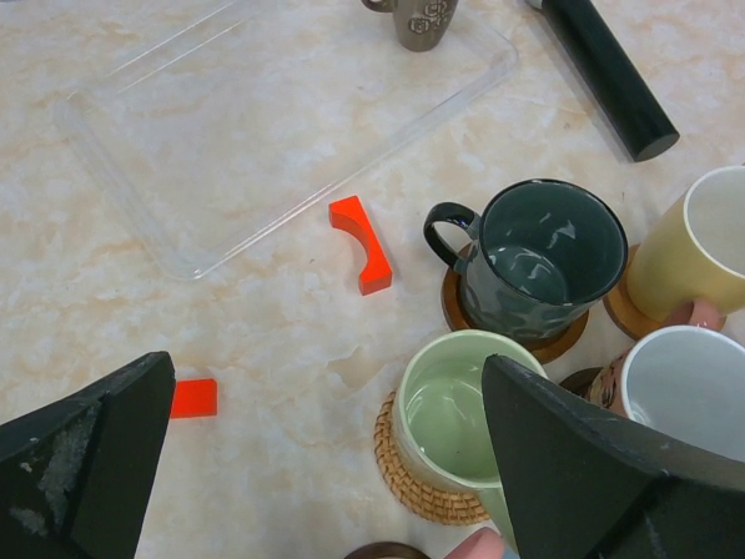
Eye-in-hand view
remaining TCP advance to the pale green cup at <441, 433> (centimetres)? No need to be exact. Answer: 9 centimetres
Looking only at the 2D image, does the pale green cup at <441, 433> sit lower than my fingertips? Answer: Yes
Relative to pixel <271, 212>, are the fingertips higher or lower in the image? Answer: Lower
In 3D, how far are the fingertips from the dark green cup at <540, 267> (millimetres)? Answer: 315 millimetres
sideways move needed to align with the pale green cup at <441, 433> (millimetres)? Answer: Right 81 millimetres
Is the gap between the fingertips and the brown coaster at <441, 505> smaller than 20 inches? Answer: Yes
